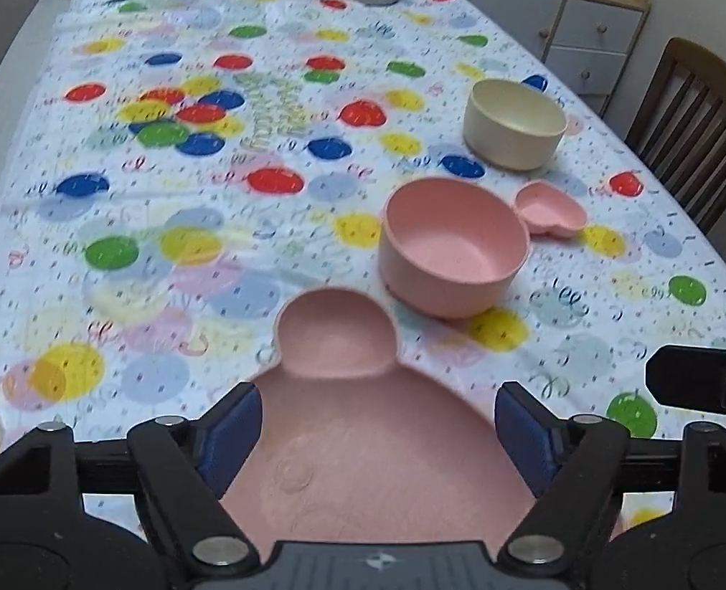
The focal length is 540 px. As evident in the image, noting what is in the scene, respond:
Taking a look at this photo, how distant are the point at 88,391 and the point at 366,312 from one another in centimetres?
18.9

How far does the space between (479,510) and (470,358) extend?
127 mm

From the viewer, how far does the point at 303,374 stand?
0.996 ft

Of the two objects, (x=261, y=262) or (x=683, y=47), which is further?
(x=683, y=47)

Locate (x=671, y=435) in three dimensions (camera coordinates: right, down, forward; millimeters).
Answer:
(237, 112, 357)

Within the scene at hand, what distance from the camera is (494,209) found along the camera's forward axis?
1.370 feet

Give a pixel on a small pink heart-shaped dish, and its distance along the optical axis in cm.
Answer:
(549, 208), 50.1 cm

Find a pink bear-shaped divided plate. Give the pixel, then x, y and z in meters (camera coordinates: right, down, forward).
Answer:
(364,431), at (0.001, 0.078, 0.303)

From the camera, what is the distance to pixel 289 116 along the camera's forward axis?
0.539 meters

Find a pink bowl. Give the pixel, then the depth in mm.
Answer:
[449,252], 438 mm

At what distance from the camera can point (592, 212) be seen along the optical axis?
0.515 m

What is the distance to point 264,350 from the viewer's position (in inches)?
14.16

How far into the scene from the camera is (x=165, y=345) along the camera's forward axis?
0.349 m

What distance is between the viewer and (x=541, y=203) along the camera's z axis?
19.82 inches

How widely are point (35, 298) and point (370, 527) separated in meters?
0.287

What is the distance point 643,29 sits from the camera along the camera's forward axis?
1.150 meters

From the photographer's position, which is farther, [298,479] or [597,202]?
[597,202]

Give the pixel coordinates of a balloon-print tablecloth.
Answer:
(214, 188)

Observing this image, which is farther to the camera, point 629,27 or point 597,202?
point 629,27

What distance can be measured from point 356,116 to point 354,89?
0.191ft

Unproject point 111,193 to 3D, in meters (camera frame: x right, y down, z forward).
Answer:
(-0.220, -0.086, 0.428)

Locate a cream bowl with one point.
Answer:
(514,123)
